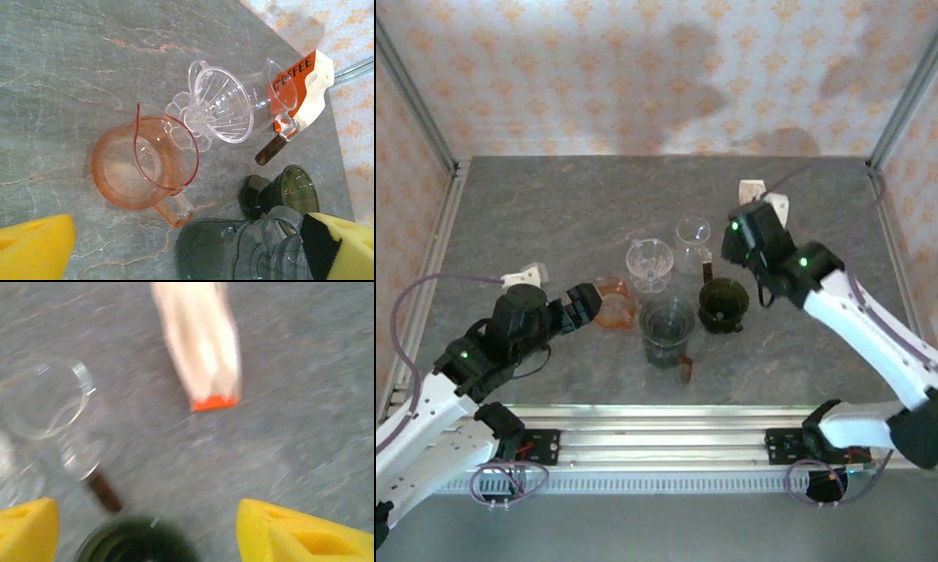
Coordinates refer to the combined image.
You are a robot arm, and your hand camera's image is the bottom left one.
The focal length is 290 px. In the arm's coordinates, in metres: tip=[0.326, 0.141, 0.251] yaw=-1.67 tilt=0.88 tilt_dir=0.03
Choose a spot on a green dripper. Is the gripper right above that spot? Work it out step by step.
Green dripper: pixel (137, 558)
Spot straight below the gripper: (182, 526)
Gap right in the picture ≈ -0.045 m
Gap up in the picture ≈ -0.030 m
Picture right, in the arm's axes = (cos(yaw), sin(yaw)) = (cos(-1.67), sin(-1.67)) = (-0.099, -0.995)
Picture up, in the arm's axes = (-sin(yaw), cos(yaw)) = (0.995, -0.099)
Move = gap right × picture right + gap up × picture up = -0.045 × (-0.099, -0.995) + (-0.030) × (0.995, -0.099) = (-0.025, 0.048) m
Target = tip + move = (0.326, 0.141) + (-0.025, 0.048) = (0.301, 0.189) m
Distance to move = √((-0.025)² + 0.048²) = 0.054 m
Lined up (within 0.02 m)? 0.054 ≥ 0.02, so no
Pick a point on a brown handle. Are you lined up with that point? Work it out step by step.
Brown handle: pixel (104, 490)
Spot straight below the gripper: (182, 526)
Gap right in the picture ≈ -0.065 m
Gap up in the picture ≈ 0.030 m
Picture right, in the arm's axes = (cos(yaw), sin(yaw)) = (cos(-1.67), sin(-1.67)) = (-0.099, -0.995)
Picture up, in the arm's axes = (-sin(yaw), cos(yaw)) = (0.995, -0.099)
Move = gap right × picture right + gap up × picture up = -0.065 × (-0.099, -0.995) + 0.030 × (0.995, -0.099) = (0.036, 0.062) m
Target = tip + move = (0.326, 0.141) + (0.036, 0.062) = (0.362, 0.203) m
Distance to move = √(0.036² + 0.062²) = 0.072 m
Lined up (within 0.02 m)? 0.072 ≥ 0.02, so no
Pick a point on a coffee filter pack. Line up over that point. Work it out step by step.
Coffee filter pack: pixel (196, 323)
Spot straight below the gripper: (182, 526)
Gap right in the picture ≈ 0.027 m
Gap up in the picture ≈ 0.180 m
Picture right, in the arm's axes = (cos(yaw), sin(yaw)) = (cos(-1.67), sin(-1.67)) = (-0.099, -0.995)
Picture up, in the arm's axes = (-sin(yaw), cos(yaw)) = (0.995, -0.099)
Move = gap right × picture right + gap up × picture up = 0.027 × (-0.099, -0.995) + 0.180 × (0.995, -0.099) = (0.176, -0.045) m
Target = tip + move = (0.326, 0.141) + (0.176, -0.045) = (0.502, 0.096) m
Distance to move = √(0.176² + (-0.045)²) = 0.182 m
Lined up already (within 0.02 m)? 0.182 ≥ 0.02, so no
